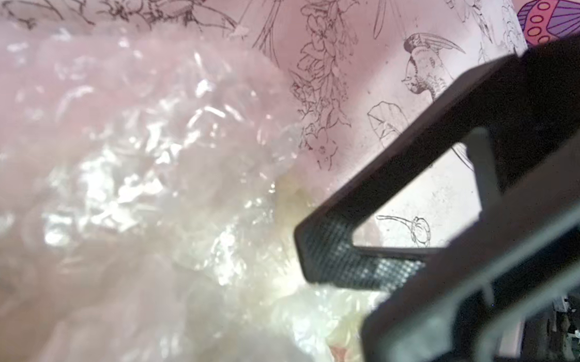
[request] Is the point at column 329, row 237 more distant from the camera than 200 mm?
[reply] No
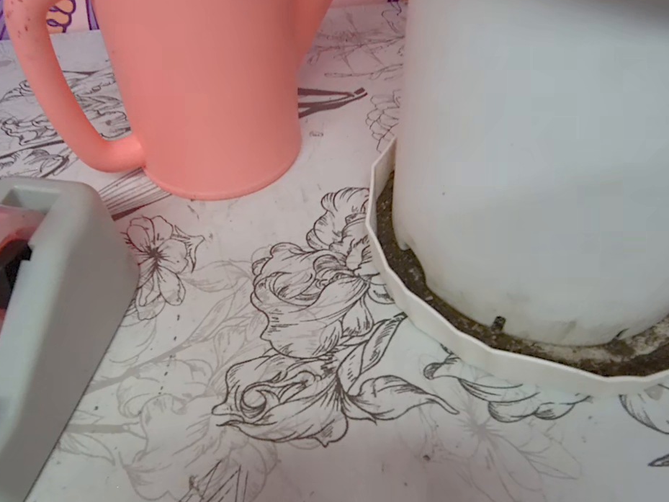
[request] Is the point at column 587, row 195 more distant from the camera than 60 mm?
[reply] Yes
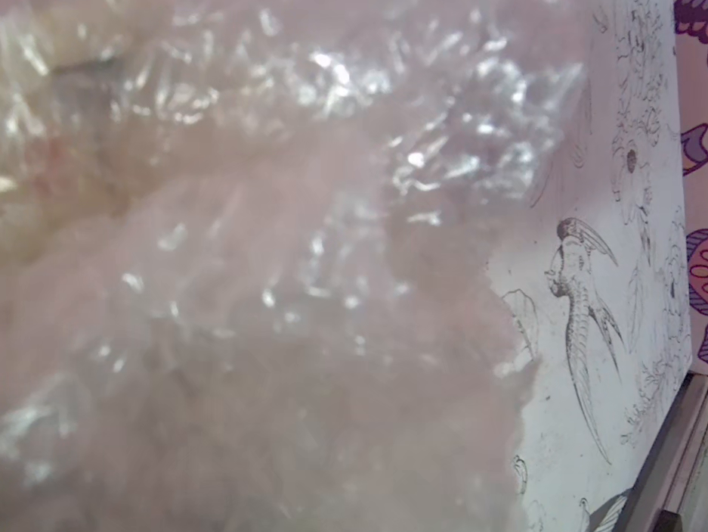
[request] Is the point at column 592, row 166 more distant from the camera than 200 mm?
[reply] Yes
